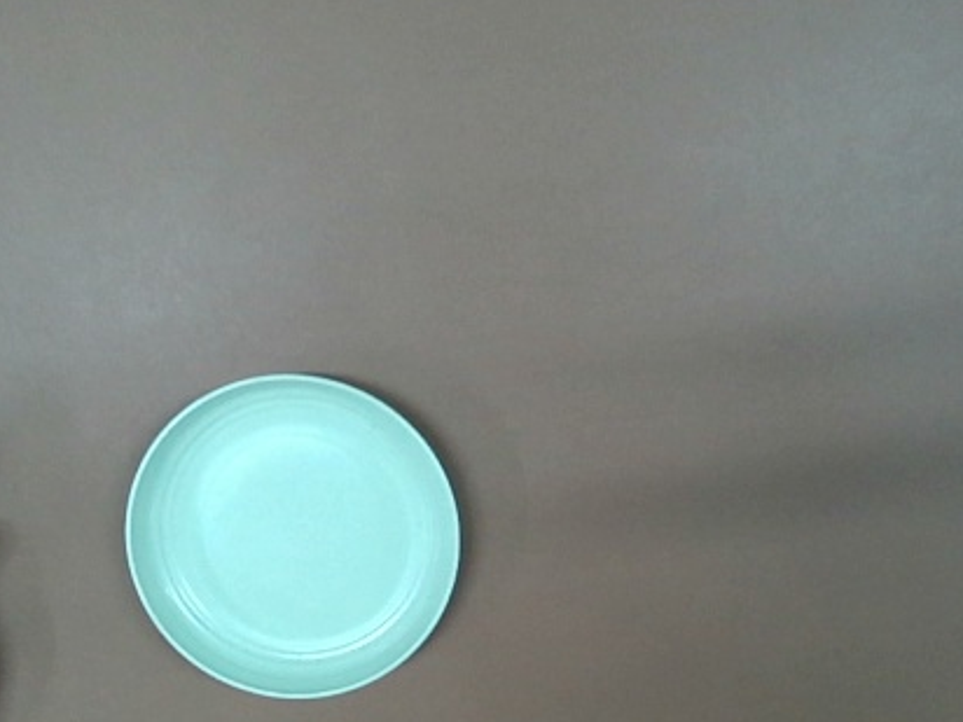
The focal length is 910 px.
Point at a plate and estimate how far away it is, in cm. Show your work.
Location: (293, 524)
Opposite edges: (127, 536), (459, 536)
Size in pixels = 459 - 127 = 332 px
True size ≈ 19.8 cm
Distance from the camera = focal length · true size / size in pixels = 910 · 19.8 / 332 = 54.3 cm
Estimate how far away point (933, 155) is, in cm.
51.5
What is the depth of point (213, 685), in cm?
58.1
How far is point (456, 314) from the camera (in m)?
0.536
